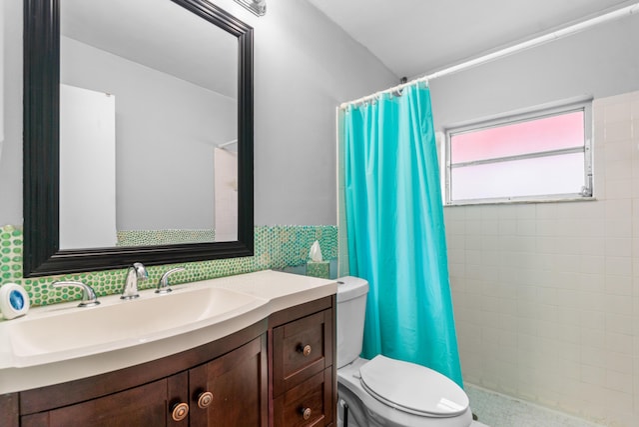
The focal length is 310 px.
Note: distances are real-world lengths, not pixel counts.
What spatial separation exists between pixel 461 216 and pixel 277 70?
5.40 ft

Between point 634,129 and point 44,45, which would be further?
point 634,129

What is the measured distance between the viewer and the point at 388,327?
1731 millimetres

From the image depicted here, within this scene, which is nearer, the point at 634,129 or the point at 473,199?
the point at 634,129

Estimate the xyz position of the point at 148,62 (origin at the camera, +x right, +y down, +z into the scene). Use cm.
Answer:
(-63, -56, 113)

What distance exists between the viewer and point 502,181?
224cm

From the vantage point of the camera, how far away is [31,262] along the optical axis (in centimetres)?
83

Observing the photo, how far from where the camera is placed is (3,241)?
0.80 m

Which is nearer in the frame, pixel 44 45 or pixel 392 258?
pixel 44 45

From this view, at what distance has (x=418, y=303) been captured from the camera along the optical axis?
5.32 feet

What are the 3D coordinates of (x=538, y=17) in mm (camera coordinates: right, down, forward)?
(1316, -1176, 1850)

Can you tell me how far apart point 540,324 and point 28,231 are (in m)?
2.57

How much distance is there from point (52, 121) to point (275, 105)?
2.94 ft

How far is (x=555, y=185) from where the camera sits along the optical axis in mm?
2027

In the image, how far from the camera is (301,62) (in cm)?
168

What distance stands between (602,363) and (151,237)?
8.10ft

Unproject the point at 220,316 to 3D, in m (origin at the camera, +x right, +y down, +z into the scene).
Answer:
(-0.24, 0.24, 0.73)

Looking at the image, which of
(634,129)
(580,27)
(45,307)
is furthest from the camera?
(634,129)

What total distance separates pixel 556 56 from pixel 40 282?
277 cm

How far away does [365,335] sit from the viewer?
179 cm

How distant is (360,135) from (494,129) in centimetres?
113

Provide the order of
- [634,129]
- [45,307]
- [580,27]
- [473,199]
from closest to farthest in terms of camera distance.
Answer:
[45,307] → [580,27] → [634,129] → [473,199]

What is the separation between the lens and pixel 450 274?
2.35 m
